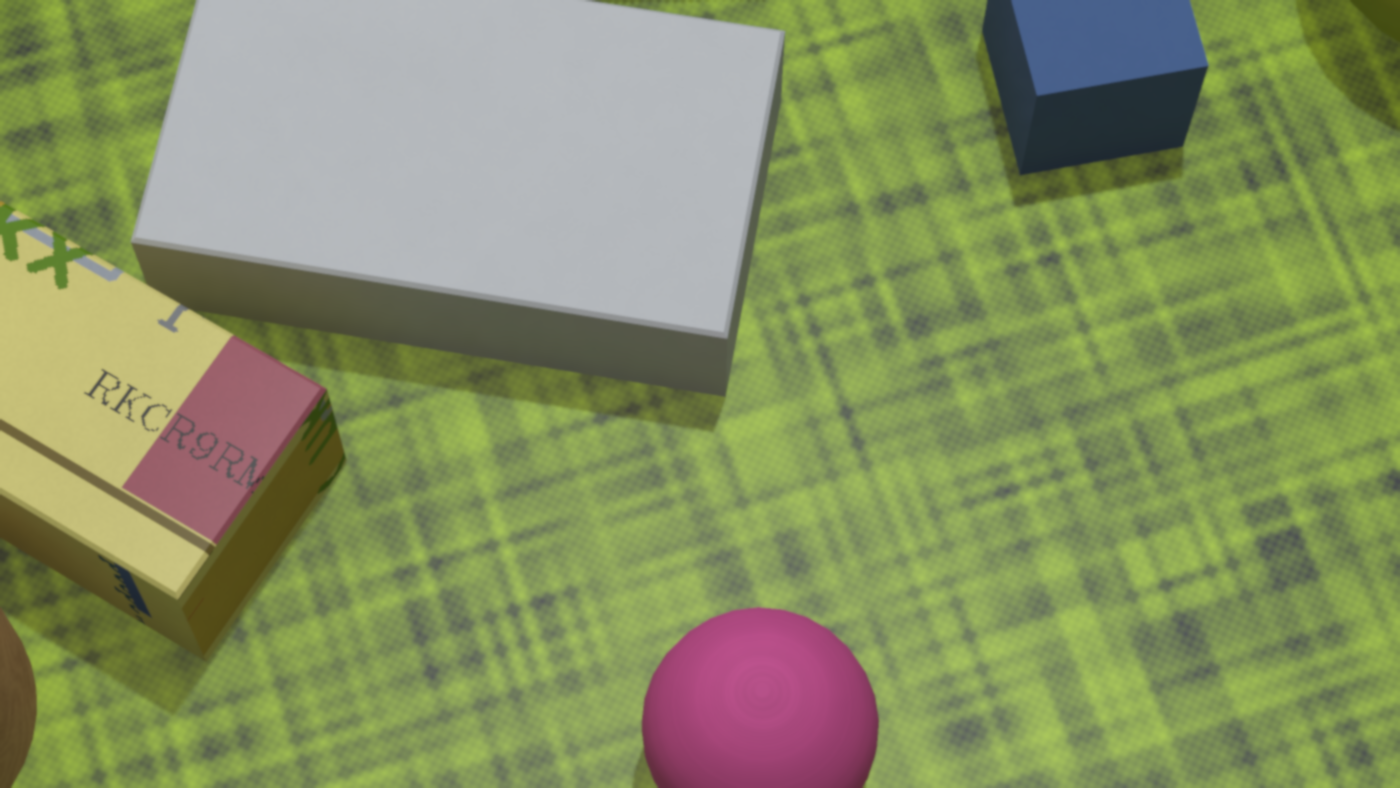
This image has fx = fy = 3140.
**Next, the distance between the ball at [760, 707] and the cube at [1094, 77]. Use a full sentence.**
The ball at [760, 707] and the cube at [1094, 77] sit about 13.8 centimeters from each other.

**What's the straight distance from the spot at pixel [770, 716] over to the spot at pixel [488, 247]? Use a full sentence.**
The segment joining the spot at pixel [770, 716] and the spot at pixel [488, 247] has a length of 10.5 centimeters.

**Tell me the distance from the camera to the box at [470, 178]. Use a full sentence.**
The depth at the box at [470, 178] is 57.3 centimeters.

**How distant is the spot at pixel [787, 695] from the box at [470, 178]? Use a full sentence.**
The box at [470, 178] and the spot at pixel [787, 695] sit about 11.7 centimeters from each other.

